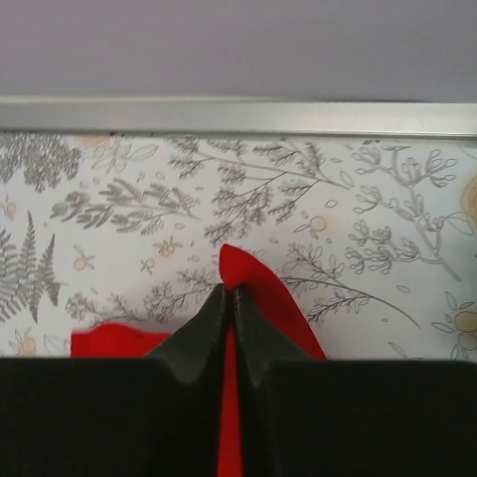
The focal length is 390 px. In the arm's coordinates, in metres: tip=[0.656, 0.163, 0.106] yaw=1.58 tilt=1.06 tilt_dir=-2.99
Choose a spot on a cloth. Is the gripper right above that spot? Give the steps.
Cloth: pixel (115, 340)
Spot straight below the gripper: (268, 299)
Error right in the picture ≈ -0.095 m
Error up in the picture ≈ -0.024 m
Picture right, in the arm's axes = (cos(yaw), sin(yaw)) = (cos(1.58), sin(1.58)) = (-0.009, 1.000)
Picture up, in the arm's axes = (-sin(yaw), cos(yaw)) = (-1.000, -0.009)
Move = error right * picture right + error up * picture up = -0.095 * (-0.009, 1.000) + (-0.024) * (-1.000, -0.009) = (0.025, -0.095) m
Goal = tip + move = (0.656, 0.163) + (0.025, -0.095) = (0.681, 0.068) m
Length of the move = sqrt(0.025^2 + (-0.095)^2) = 0.098 m
Lined up (within 0.02 m)? 0.098 >= 0.02, so no
